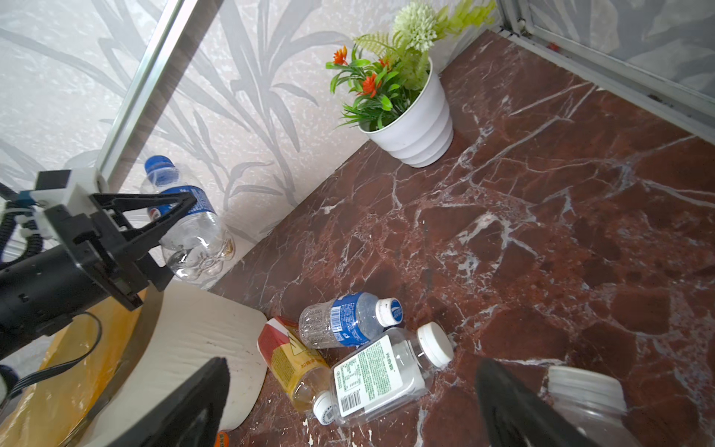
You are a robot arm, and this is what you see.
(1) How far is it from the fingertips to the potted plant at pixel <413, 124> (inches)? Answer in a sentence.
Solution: The separation between the fingertips and the potted plant at pixel <413, 124> measures 12.5in.
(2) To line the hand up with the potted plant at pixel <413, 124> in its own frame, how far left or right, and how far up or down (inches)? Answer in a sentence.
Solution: To line the gripper up with the potted plant at pixel <413, 124> in its own frame, it should move 3.7in to the right and 1.9in up.
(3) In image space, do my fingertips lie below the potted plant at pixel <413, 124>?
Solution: Yes.
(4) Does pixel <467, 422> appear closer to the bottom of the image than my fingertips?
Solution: Yes.
